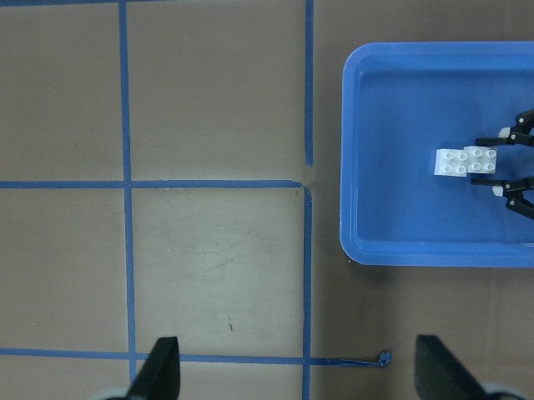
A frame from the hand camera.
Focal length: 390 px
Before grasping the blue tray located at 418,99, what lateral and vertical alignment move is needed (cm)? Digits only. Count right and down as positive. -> (17.3, -14.8)
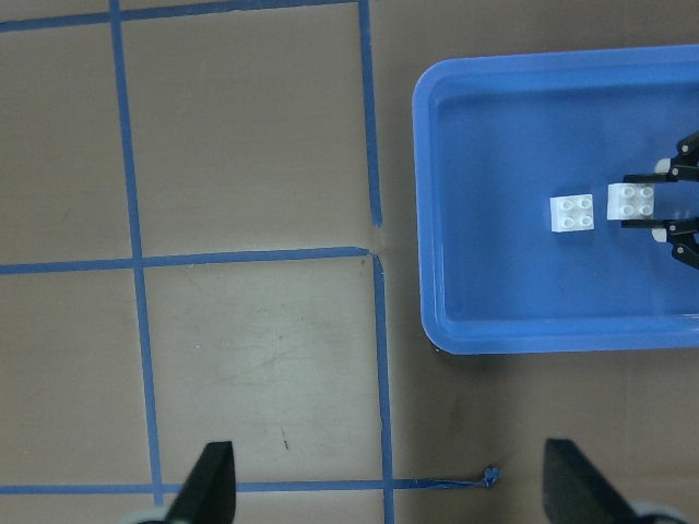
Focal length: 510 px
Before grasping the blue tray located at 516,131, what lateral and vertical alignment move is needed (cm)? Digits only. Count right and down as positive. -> (14.0, -14.6)
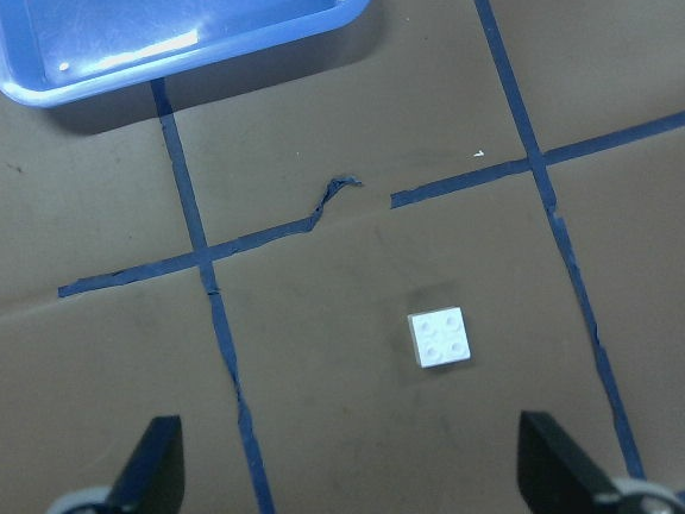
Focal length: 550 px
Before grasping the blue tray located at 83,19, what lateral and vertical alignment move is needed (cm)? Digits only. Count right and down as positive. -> (-17.4, -18.1)
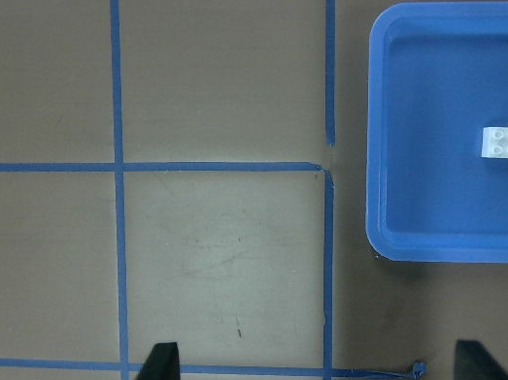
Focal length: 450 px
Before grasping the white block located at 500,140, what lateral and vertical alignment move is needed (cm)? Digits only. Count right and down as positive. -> (21.1, -6.9)
